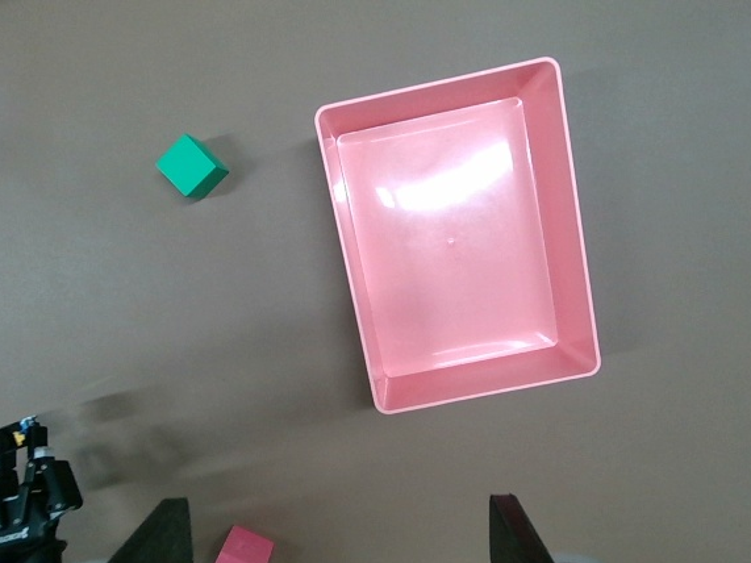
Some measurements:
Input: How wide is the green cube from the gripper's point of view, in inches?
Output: Probably around 2.5 inches.
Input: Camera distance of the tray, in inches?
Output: 23.6 inches.
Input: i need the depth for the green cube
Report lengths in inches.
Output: I'd say 21.9 inches.
